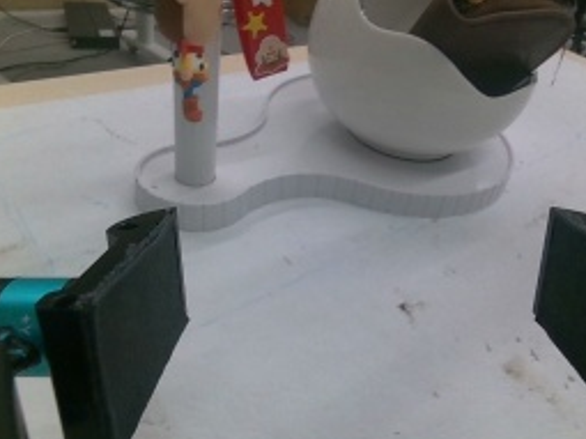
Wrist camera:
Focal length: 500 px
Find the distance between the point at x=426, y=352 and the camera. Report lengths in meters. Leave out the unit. 0.201
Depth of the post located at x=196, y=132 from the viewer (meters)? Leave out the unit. 0.234
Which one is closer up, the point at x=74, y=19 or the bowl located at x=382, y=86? bowl located at x=382, y=86
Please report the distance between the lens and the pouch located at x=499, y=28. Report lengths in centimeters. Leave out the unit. 23.0
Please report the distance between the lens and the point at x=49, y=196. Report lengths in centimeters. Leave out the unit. 24.8
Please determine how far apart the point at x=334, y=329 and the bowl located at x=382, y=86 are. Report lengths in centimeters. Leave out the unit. 12.6
